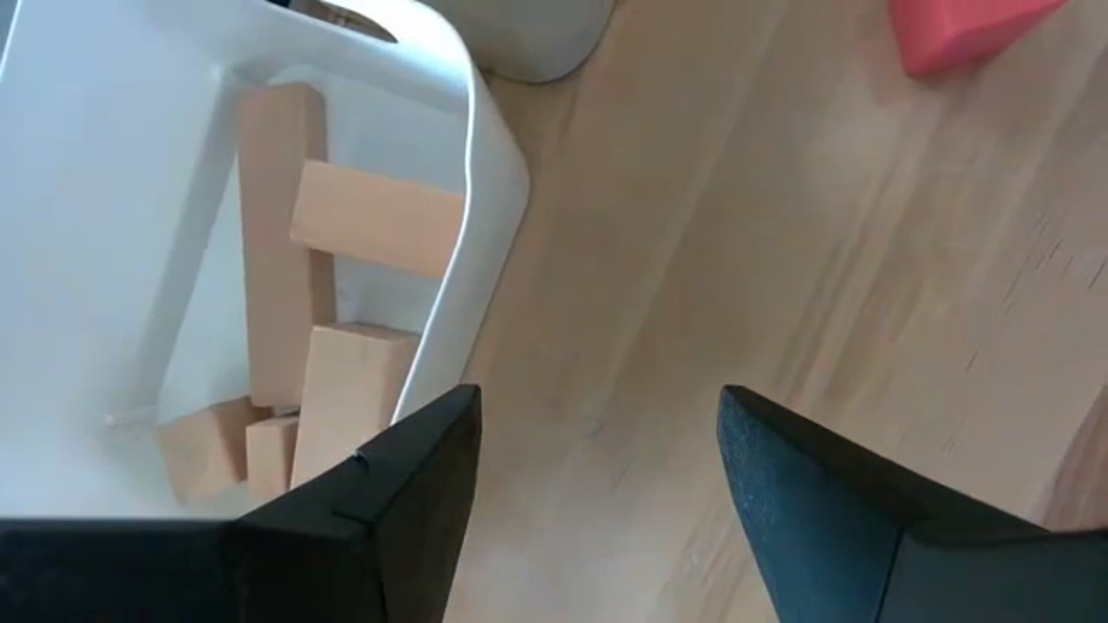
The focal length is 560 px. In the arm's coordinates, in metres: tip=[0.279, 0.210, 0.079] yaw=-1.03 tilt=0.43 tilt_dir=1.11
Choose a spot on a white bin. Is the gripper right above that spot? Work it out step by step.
White bin: at (104, 206)
Where the gripper would land: (650, 373)
Error right in the image ≈ -0.186 m
Error up in the image ≈ 0.059 m
Image right, in the arm's axes = (cos(yaw), sin(yaw)) = (cos(-1.03), sin(-1.03)) = (0.515, -0.857)
Image up, in the arm's axes = (-sin(yaw), cos(yaw)) = (0.857, 0.515)
Move = error right · image right + error up · image up = -0.186 · (0.515, -0.857) + 0.059 · (0.857, 0.515) = (-0.045, 0.190) m
Target = tip + move = (0.279, 0.210) + (-0.045, 0.190) = (0.234, 0.400) m
Distance to move = √((-0.045)² + 0.190²) = 0.195 m
Lined up (within 0.02 m)? 0.195 ≥ 0.02, so no
